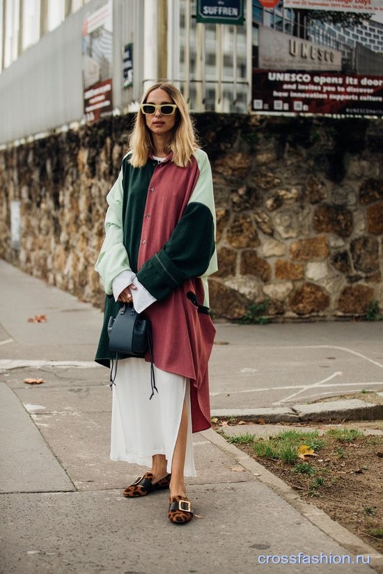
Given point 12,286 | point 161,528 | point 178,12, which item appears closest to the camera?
point 161,528

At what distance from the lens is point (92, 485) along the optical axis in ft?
15.2

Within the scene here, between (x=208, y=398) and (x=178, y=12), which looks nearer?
(x=208, y=398)

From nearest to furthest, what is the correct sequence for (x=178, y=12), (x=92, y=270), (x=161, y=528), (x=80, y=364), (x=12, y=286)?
(x=161, y=528) < (x=80, y=364) < (x=178, y=12) < (x=92, y=270) < (x=12, y=286)

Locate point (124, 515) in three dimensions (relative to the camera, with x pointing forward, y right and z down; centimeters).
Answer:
(416, -31, 106)

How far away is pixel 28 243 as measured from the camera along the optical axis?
17.1 meters

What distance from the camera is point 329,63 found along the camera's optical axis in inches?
404

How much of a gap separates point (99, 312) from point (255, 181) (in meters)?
2.77

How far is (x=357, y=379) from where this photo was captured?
295 inches

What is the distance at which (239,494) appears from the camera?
4488mm

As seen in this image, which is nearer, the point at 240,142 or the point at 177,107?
the point at 177,107

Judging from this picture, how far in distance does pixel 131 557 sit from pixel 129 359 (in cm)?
105

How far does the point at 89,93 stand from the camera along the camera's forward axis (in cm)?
1234

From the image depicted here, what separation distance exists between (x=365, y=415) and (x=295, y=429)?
2.32ft

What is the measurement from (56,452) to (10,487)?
27.3 inches

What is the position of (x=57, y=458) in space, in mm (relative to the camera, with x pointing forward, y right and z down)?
(5121, -768, 981)

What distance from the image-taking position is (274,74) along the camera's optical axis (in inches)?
398

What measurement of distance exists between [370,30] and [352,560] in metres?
8.14

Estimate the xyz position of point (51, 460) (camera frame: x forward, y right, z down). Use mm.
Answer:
(5062, -791, 986)

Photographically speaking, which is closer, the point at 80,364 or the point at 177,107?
the point at 177,107

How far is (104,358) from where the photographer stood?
14.5 ft

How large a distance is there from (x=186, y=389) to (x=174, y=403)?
10 cm

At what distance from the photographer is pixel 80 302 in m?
12.7
